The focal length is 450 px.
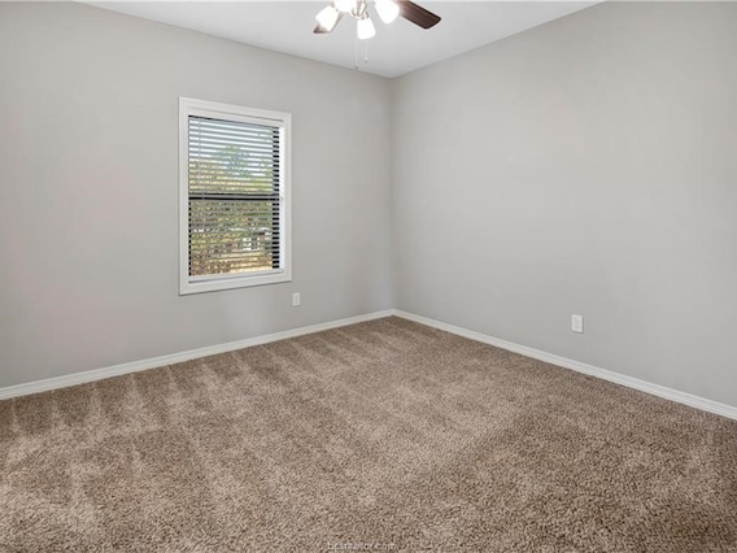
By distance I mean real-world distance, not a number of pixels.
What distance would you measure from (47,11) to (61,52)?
9.7 inches

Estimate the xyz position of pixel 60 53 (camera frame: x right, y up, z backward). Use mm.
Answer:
(-1993, 1439, -2857)

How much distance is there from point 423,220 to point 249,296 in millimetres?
1861

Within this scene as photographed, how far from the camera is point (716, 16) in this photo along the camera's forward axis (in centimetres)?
251

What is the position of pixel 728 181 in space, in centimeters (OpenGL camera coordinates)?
(201, 53, -252)

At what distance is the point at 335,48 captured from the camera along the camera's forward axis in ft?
12.5

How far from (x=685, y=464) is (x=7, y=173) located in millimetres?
4040

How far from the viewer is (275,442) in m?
2.28

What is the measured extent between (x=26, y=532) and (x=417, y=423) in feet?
5.77

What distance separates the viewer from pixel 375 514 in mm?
1726

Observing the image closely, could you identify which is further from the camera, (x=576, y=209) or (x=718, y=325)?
(x=576, y=209)

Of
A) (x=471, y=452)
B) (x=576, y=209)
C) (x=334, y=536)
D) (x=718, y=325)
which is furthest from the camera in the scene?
(x=576, y=209)

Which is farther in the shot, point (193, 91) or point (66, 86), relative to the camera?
point (193, 91)

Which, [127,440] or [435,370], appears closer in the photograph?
[127,440]

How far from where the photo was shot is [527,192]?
3.57m

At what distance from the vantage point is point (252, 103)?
12.3 ft

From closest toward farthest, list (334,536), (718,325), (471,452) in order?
(334,536)
(471,452)
(718,325)

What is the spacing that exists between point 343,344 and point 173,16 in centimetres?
282

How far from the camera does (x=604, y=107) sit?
304cm

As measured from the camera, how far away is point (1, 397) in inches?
110

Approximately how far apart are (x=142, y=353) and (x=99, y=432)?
103cm

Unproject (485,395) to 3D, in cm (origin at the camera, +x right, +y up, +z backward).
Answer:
(75, -76, -287)

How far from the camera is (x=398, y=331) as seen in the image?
4.31m
